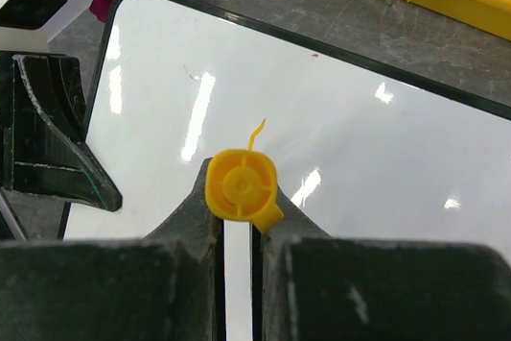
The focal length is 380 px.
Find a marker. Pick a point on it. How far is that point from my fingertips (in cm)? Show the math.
Where the fingertips would meet: pixel (238, 170), depth ~ 14.9 cm
Marker: pixel (242, 184), depth ~ 8.4 cm
Ahead = object depth - fingertip depth = 8.4 - 14.9 = -6.5 cm
Right of the fingertips ~ 0.2 cm
Down from the fingertips ~ -0.5 cm
Straight-line distance = sqrt(ahead**2 + right**2 + down**2) = sqrt((-6.5)**2 + 0.2**2 + (-0.5)**2) = 6.5 cm
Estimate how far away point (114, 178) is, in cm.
26.2
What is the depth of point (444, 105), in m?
0.174
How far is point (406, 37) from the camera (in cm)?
41.8
